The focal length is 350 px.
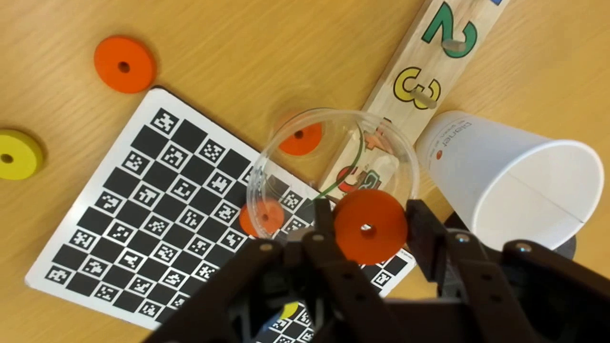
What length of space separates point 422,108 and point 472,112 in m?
0.056

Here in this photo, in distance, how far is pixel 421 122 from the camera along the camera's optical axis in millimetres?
285

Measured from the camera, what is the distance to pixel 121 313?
0.312 meters

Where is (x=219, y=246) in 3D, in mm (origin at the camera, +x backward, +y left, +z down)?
(-306, 76, 64)

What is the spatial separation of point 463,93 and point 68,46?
11.57 inches

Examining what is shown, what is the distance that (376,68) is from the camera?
0.270 meters

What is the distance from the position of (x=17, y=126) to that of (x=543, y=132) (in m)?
0.430

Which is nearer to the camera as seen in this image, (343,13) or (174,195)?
(343,13)

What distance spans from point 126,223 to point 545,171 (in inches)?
12.59

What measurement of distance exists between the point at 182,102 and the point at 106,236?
12.7cm

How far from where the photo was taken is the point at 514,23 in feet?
0.894

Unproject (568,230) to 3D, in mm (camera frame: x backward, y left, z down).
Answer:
(-236, -176, 38)

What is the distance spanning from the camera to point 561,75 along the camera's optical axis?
0.988 ft

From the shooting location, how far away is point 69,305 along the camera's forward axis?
0.323 metres

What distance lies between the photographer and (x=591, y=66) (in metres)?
0.302

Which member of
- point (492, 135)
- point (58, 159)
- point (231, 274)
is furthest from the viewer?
point (58, 159)

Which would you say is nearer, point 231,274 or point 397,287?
point 231,274

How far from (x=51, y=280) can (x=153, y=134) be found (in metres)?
0.153

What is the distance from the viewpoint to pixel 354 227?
0.554 ft

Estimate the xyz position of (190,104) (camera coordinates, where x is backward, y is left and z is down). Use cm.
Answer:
(-25.9, 8.6, -5.1)

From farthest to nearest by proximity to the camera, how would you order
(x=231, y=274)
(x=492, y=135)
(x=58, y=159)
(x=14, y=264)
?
(x=14, y=264) > (x=58, y=159) > (x=492, y=135) > (x=231, y=274)

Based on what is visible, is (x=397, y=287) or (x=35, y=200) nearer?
(x=35, y=200)

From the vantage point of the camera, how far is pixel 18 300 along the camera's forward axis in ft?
1.020
